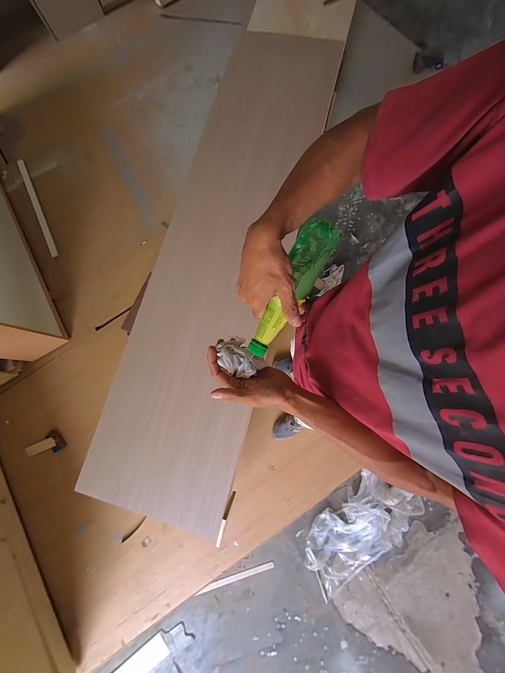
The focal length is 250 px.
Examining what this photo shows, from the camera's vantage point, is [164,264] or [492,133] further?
[164,264]

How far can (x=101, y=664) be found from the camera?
1132 millimetres

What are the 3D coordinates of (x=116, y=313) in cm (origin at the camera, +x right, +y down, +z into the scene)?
(-84.3, -14.3, 153.4)

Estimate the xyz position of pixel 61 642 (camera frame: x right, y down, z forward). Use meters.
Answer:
(-0.863, 1.382, 1.114)

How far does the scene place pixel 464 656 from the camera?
1126 millimetres

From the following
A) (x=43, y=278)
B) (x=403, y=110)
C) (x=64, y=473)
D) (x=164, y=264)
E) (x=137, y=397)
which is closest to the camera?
(x=403, y=110)

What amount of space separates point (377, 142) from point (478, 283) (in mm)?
224

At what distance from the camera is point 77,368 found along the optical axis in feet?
4.753

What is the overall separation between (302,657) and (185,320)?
5.503ft

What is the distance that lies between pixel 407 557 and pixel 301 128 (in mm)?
2286

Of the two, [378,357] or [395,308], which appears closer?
[395,308]

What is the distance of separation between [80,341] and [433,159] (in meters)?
1.724

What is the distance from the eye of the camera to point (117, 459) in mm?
995

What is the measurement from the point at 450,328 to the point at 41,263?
2.051m

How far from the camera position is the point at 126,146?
172.0 centimetres

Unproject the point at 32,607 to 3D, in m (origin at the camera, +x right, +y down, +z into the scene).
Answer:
(-0.991, 1.221, 1.110)

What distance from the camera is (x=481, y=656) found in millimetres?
1108

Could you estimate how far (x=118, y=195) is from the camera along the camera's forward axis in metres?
1.656

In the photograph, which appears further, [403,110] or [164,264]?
[164,264]

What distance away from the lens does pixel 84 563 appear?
4.055ft

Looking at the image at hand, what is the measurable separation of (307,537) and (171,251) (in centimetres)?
158.5

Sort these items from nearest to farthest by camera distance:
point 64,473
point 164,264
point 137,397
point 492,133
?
point 492,133 < point 137,397 < point 164,264 < point 64,473

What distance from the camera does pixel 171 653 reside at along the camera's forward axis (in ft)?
3.855
